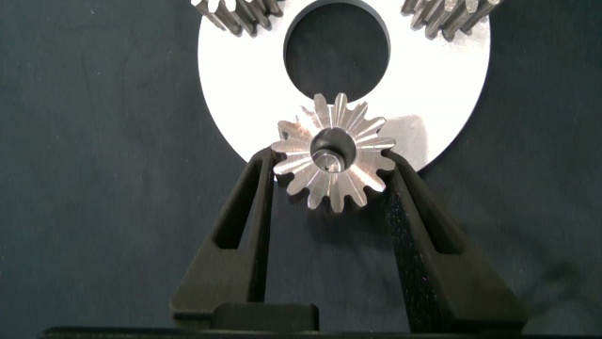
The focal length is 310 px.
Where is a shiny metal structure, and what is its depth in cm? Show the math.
Location: (331, 145)
Edge pixels: (287, 189), (383, 118)
Span in pixels = √((383 - 287)² + (189 - 118)²) = 119 px
Actual span ≈ 4.2 cm
Distance from the camera = focal length · actual span / span in pixels = 310 · 4.2 / 119 = 10.9 cm
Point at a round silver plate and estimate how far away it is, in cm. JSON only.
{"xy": [425, 94], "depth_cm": 13.8}
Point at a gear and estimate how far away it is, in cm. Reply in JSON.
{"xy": [448, 15], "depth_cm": 11.9}
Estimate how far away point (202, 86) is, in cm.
14.9
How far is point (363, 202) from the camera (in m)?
0.10
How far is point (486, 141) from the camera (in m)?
0.15
